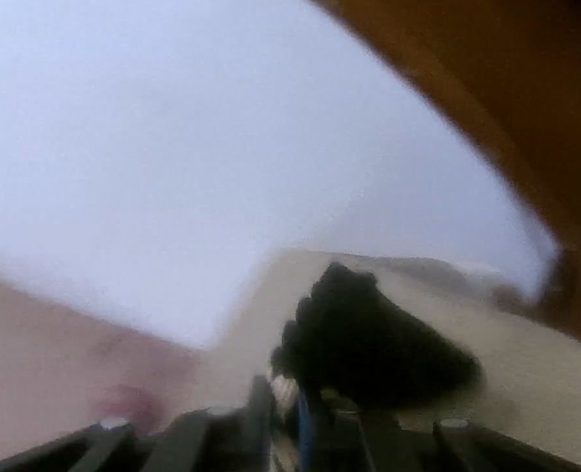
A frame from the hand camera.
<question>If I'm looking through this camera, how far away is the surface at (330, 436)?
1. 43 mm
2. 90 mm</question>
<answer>2. 90 mm</answer>
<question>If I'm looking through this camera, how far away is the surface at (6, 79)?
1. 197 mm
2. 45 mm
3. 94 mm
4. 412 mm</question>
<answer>4. 412 mm</answer>
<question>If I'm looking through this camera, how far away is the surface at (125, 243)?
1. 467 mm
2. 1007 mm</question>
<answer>1. 467 mm</answer>
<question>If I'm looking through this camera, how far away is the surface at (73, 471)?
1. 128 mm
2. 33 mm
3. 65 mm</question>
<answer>3. 65 mm</answer>
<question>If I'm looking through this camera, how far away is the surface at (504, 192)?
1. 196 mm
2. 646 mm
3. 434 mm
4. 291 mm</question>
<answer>2. 646 mm</answer>
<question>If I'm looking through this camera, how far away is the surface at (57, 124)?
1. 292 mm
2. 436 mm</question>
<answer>2. 436 mm</answer>
